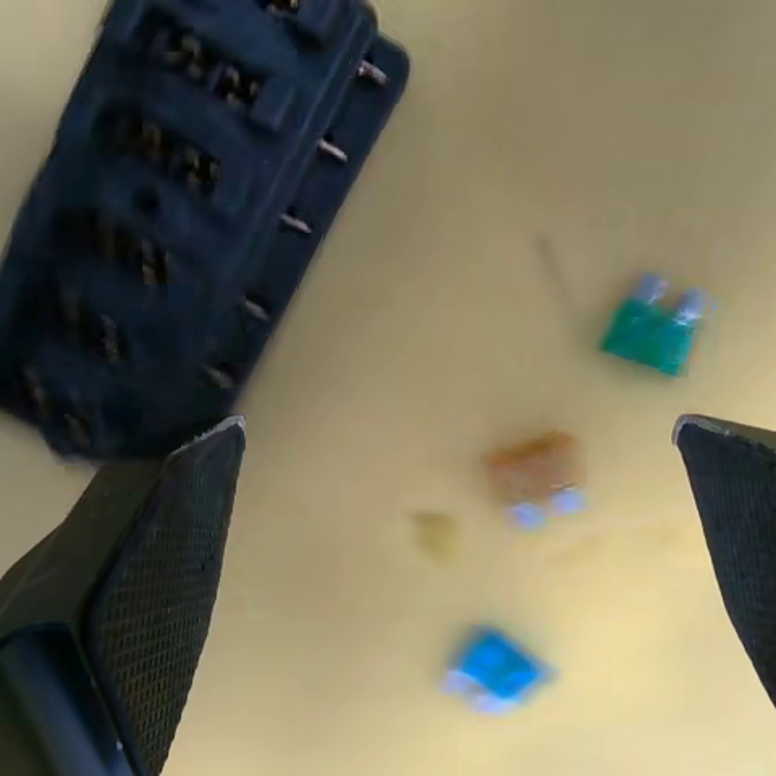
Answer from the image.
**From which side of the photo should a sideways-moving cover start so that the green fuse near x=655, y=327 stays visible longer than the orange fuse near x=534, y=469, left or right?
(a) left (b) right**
a

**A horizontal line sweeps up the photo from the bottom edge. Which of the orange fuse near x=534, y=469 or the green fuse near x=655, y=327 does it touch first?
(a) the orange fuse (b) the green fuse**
a

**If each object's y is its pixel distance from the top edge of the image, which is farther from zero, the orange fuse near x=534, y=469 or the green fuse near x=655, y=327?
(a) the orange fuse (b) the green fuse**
a

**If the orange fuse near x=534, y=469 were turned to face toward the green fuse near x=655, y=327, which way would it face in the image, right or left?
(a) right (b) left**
a

